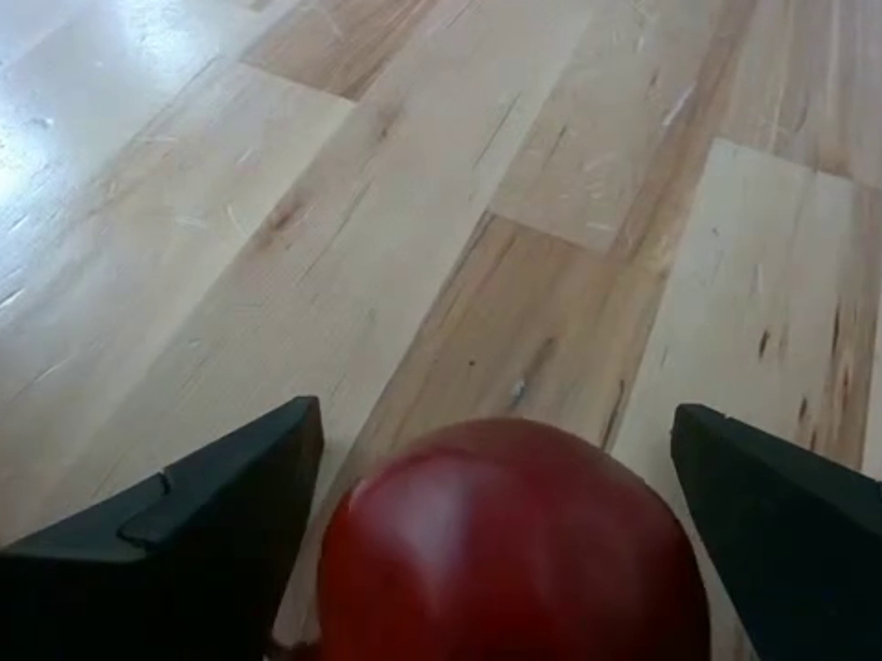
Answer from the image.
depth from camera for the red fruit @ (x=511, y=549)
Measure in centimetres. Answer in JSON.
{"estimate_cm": 7.3}
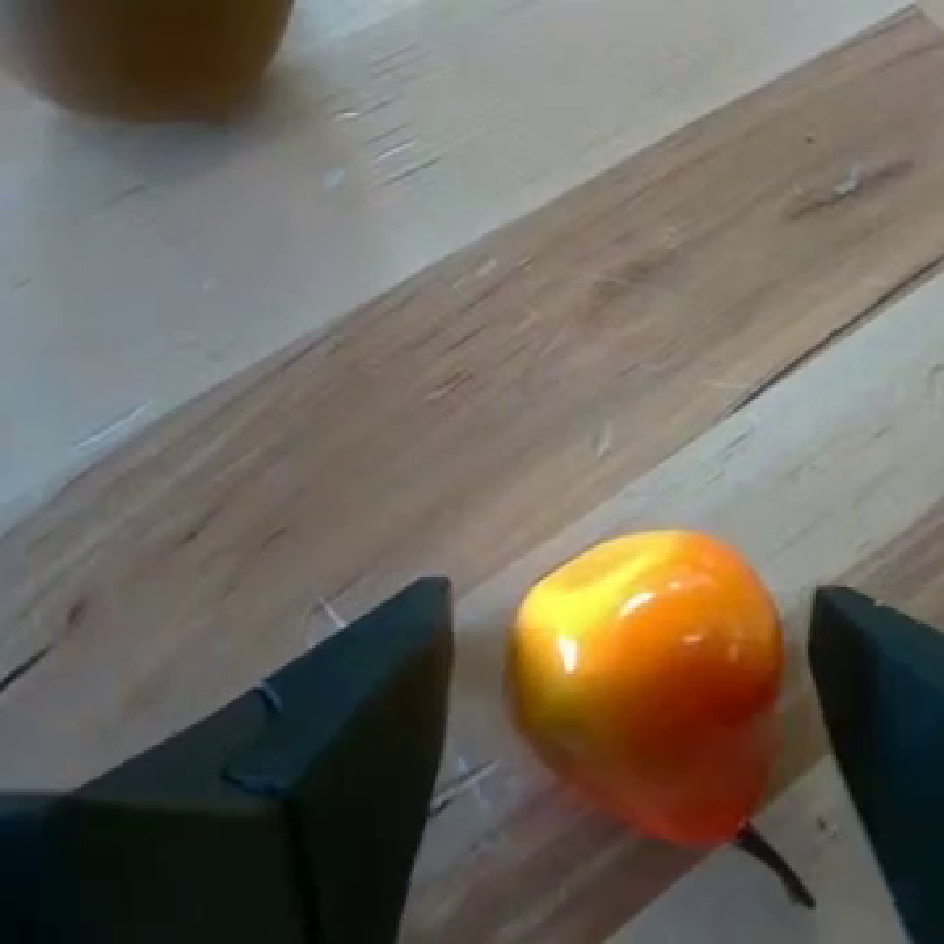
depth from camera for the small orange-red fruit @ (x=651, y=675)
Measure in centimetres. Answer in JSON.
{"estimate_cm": 9.0}
